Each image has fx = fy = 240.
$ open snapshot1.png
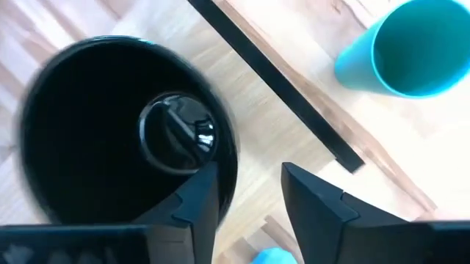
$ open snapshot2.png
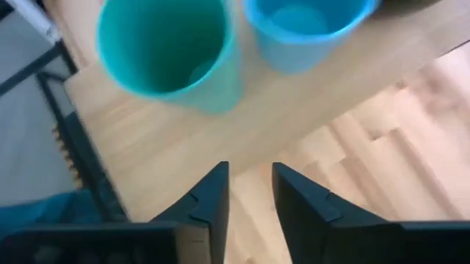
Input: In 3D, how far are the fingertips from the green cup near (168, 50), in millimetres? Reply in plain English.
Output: The Euclidean distance from the gripper fingertips to the green cup near (168, 50) is 134 millimetres.
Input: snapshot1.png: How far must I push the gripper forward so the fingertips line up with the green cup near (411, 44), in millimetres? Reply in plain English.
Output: In the gripper's forward direction, the gap from the tips to the green cup near (411, 44) measures 161 millimetres.
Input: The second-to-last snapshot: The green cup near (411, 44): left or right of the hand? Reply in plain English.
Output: Compared with the jaws, the green cup near (411, 44) is off to the right.
